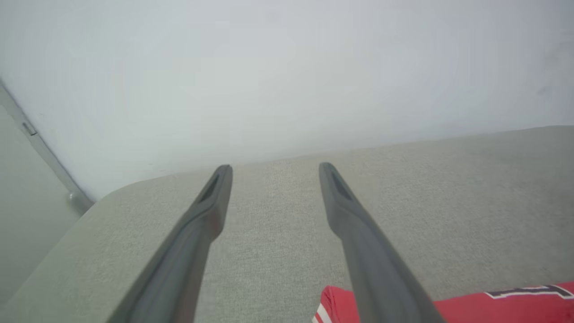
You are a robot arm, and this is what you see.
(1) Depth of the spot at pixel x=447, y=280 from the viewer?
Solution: 0.211 m
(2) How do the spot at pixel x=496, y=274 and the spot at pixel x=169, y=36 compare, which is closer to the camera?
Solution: the spot at pixel x=496, y=274
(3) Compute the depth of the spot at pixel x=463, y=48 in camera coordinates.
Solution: 0.513 m
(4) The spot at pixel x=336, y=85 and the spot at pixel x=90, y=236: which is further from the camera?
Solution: the spot at pixel x=336, y=85
